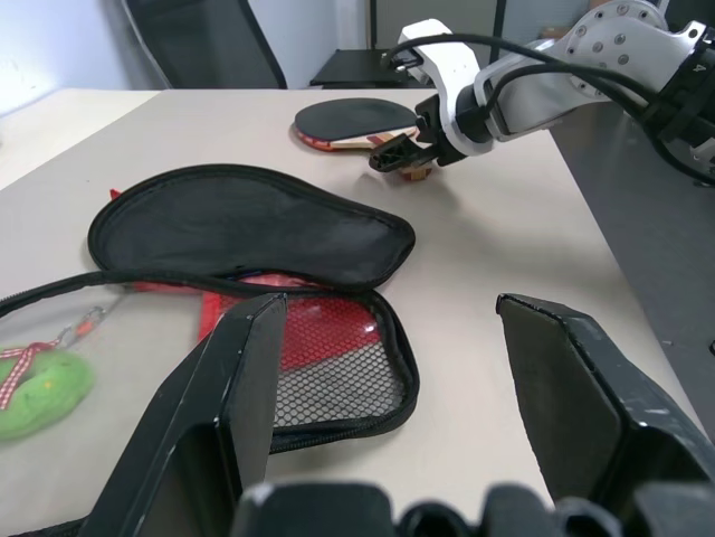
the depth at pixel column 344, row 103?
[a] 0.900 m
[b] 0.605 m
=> b
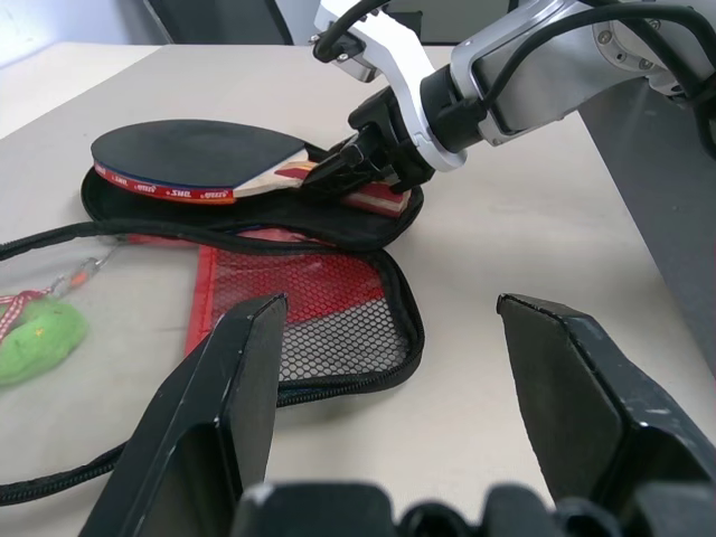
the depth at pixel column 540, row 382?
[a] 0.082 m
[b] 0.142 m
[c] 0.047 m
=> a
